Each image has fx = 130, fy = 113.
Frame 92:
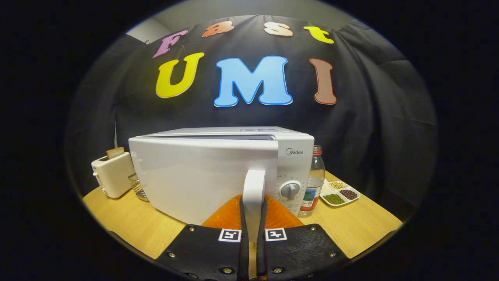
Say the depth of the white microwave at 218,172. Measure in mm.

145

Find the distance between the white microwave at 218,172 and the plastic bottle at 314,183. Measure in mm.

212

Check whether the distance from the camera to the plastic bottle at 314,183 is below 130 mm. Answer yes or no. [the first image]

No

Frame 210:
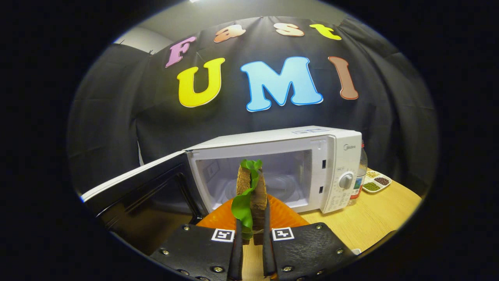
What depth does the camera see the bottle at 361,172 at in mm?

222

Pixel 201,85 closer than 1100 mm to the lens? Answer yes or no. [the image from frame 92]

Yes

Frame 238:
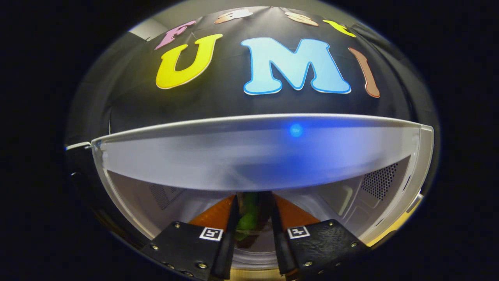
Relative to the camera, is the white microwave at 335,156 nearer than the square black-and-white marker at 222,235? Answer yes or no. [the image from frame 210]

No

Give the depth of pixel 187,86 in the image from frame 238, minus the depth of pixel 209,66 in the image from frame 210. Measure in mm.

-187

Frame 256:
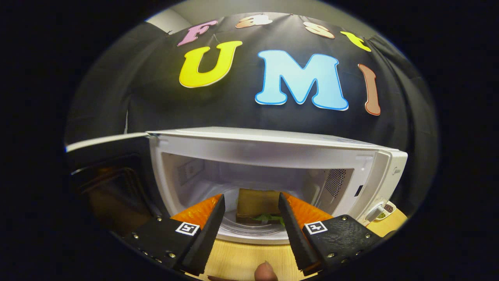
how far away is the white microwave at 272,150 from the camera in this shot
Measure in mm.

118

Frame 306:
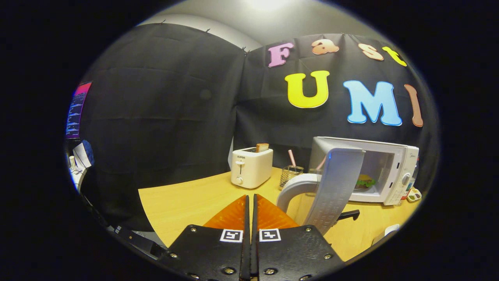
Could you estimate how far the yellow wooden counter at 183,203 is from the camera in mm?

336

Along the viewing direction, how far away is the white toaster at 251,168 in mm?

482

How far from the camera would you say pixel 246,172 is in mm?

487

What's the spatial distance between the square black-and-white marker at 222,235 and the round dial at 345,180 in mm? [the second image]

264

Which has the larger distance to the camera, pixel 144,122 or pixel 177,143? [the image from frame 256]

pixel 144,122

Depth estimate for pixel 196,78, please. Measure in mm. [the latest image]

738

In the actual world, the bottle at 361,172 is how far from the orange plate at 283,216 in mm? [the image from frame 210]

273

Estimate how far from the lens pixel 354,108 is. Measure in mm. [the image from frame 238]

311

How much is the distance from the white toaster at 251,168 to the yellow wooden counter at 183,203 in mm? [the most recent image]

294

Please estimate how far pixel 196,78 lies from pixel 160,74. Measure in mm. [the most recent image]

282

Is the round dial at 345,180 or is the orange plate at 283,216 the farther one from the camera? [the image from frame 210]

round dial

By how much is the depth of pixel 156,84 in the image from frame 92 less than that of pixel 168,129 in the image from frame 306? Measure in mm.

185

